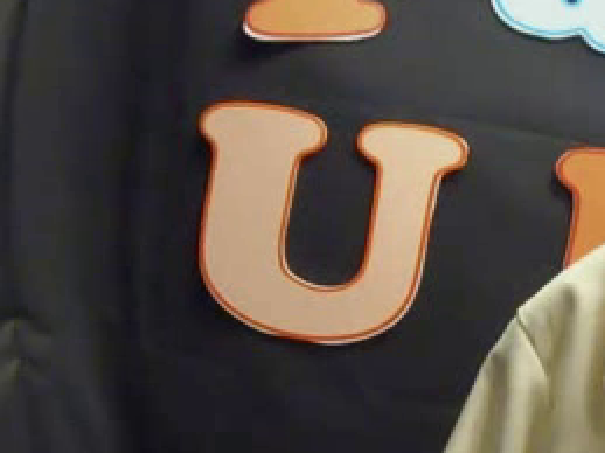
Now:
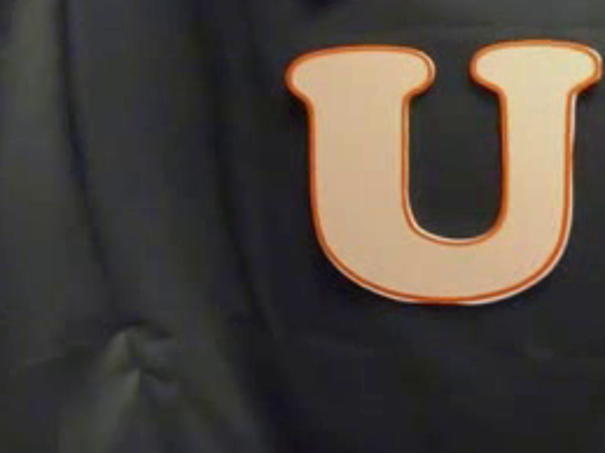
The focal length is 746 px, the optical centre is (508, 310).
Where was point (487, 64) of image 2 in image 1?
[371, 138]
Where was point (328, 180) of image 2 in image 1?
[217, 217]
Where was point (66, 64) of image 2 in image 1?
[14, 70]
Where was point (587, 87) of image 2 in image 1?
[452, 171]
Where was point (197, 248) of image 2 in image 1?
[89, 257]
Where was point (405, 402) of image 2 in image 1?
[247, 420]
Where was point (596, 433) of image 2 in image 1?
out of view
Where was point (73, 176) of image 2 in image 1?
out of view
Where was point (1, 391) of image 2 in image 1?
out of view
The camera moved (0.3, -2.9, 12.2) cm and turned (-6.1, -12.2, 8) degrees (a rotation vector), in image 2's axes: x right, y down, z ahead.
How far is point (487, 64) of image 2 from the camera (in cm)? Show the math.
In image 1: (371, 138)
Lens distortion: too large to triangulate
Depth ≈ 72.1 cm
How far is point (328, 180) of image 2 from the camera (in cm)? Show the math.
In image 1: (217, 217)
Lens distortion: too large to triangulate
Depth ≈ 76.5 cm
